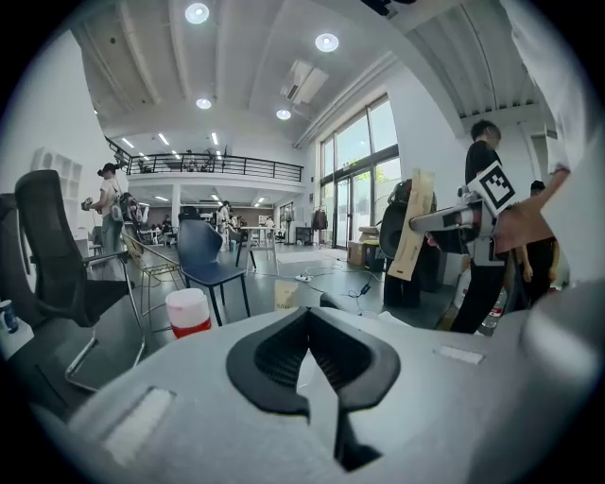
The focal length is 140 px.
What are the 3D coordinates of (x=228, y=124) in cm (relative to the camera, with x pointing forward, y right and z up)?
(482.7, -333.3, 502.6)

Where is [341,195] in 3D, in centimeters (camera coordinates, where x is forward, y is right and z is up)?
(461.6, 127.6, 145.6)

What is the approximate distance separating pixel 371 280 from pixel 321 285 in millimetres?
810

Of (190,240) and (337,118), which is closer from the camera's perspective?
(190,240)

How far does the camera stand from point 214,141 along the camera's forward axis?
551.9cm

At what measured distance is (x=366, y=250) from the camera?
104.86 inches

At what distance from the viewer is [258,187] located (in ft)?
18.098

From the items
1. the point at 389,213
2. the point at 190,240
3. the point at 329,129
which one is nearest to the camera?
the point at 190,240

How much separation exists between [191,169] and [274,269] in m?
5.766

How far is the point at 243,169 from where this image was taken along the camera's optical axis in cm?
535.0

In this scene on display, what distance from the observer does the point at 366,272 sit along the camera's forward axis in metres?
2.373

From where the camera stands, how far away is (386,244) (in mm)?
1068

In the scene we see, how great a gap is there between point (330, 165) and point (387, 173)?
8.540ft

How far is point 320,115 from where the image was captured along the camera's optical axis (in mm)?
4065

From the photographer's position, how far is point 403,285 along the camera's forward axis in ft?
4.254

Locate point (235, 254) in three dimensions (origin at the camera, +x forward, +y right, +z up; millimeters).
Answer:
(3561, -1814, -445)

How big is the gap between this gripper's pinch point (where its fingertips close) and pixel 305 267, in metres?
2.629

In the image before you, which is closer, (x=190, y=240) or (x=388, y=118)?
(x=190, y=240)

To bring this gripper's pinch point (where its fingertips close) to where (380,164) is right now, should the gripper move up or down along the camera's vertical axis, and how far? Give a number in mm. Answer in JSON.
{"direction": "up", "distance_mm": 1973}

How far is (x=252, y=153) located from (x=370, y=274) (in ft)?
20.644

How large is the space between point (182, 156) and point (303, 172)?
17.271ft

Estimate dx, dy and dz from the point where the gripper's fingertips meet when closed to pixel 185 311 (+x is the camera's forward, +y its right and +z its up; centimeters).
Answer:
(1.9, -14.8, -3.4)

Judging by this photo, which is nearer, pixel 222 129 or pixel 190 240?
pixel 190 240

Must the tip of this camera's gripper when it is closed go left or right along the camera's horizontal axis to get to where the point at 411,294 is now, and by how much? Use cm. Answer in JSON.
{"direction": "right", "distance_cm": 114.1}

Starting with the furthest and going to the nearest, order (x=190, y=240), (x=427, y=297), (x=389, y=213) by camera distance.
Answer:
(x=427, y=297), (x=389, y=213), (x=190, y=240)

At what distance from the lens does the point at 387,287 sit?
54.03 inches

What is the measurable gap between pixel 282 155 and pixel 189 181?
4.071 meters
